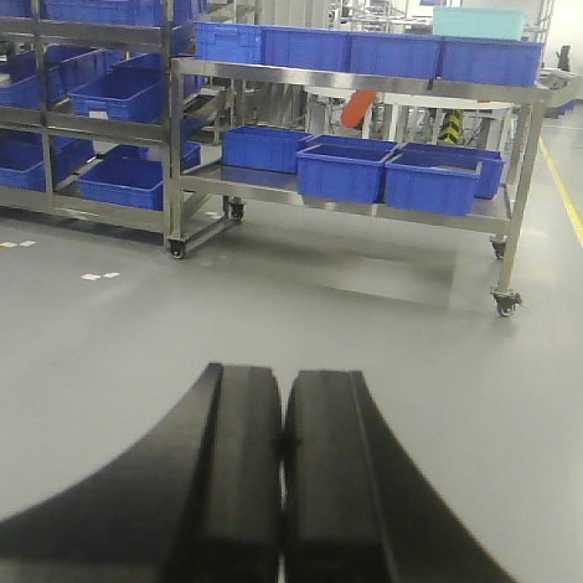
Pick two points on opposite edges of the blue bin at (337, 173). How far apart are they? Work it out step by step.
Actual span ~ 32.8 cm
Endpoints: (299, 170), (383, 177)
Span in the image = sqrt((383 - 299)**2 + (177 - 170)**2) = 84 px
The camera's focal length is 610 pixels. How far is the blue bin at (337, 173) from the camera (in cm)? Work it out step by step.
Depth = focal length * actual span / span in the image = 610 * 32.8 / 84 = 238.2 cm
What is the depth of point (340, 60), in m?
2.296
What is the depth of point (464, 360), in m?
2.134
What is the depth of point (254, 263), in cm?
273.2
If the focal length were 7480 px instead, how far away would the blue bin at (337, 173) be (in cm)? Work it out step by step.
Depth = focal length * actual span / span in the image = 7480 * 32.8 / 84 = 2920.8 cm
